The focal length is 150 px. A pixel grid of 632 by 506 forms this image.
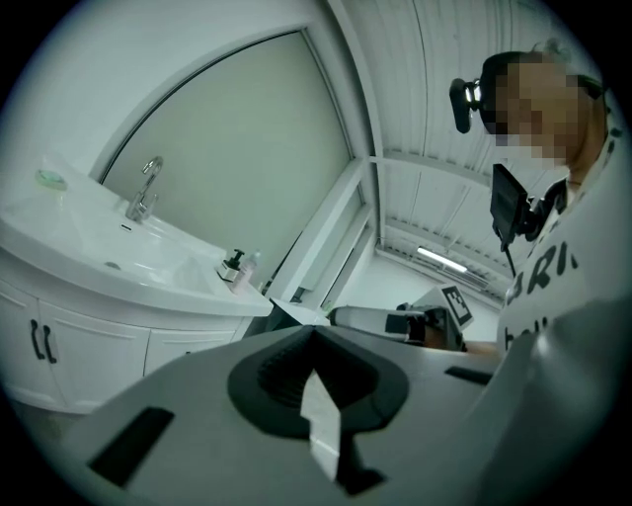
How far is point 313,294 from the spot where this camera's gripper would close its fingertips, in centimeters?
227.6

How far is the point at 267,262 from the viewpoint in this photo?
4.521ft

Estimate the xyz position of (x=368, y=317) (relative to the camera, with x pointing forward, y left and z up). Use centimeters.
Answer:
(14.2, -5.5, -6.5)

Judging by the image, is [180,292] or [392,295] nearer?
[180,292]

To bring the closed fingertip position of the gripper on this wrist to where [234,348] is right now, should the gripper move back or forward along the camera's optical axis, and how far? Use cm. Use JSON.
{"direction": "back", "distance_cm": 4.1}

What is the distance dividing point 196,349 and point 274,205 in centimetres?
108.9

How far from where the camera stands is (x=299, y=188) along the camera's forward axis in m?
1.314

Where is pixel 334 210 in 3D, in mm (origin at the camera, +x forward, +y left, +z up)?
(1595, -211, 492)

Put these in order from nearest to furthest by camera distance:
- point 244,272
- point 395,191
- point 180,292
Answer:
point 180,292 → point 244,272 → point 395,191

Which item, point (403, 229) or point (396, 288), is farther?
point (396, 288)

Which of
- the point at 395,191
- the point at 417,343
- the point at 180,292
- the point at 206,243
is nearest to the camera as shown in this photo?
the point at 417,343

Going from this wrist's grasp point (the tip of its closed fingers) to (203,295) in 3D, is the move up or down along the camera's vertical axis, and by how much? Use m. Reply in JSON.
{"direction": "down", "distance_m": 0.046}

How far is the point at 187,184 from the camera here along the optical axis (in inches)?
24.73

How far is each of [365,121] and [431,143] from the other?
0.807m

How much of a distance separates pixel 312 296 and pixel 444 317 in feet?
7.430

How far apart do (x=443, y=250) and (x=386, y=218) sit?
4.370 ft

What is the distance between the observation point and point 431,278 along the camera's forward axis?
3360mm

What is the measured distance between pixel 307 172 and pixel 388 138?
1.241 meters

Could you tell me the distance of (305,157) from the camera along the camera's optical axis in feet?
3.952

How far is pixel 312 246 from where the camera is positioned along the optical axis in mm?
1531

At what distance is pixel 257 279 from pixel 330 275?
1256 millimetres

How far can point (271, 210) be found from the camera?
1174mm

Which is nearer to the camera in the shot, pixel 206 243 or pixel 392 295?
pixel 206 243

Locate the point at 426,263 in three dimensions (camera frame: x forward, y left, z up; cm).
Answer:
(332.7, -286.0, -22.6)

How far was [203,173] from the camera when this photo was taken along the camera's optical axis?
67.4 cm

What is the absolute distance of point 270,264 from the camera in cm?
141.8

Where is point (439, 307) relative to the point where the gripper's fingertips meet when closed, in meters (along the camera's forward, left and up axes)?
(0.030, -0.138, -0.009)
